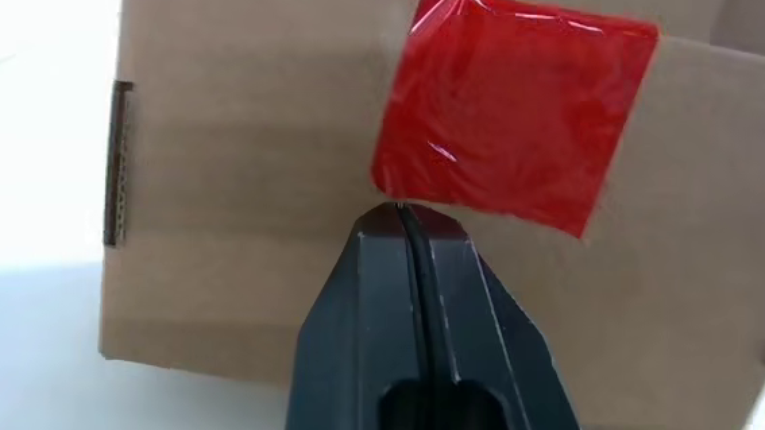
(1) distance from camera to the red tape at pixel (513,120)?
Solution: 94 millimeters.
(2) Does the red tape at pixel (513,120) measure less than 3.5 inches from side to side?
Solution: Yes.
